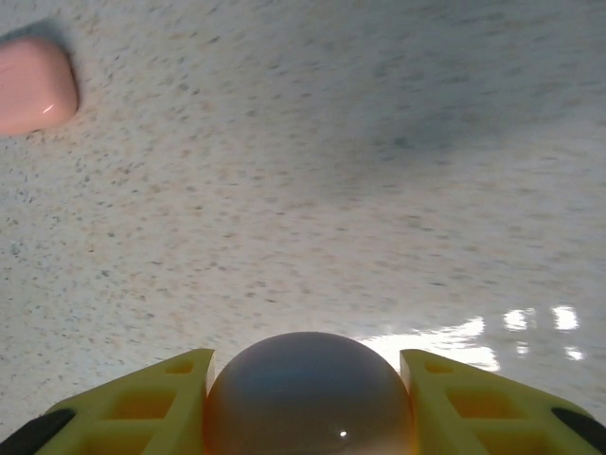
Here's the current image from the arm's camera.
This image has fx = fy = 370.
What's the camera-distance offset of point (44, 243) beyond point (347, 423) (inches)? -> 6 inches
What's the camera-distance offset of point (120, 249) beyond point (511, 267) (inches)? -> 2 inches
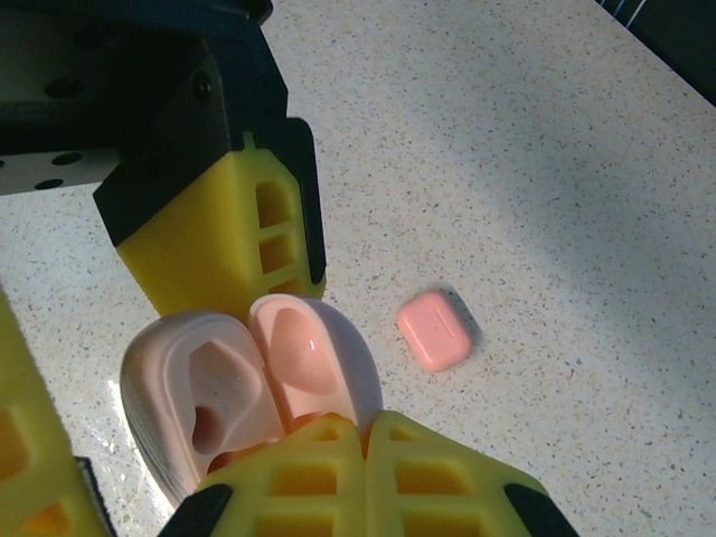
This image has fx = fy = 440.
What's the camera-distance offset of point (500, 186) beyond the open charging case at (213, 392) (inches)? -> 12 inches
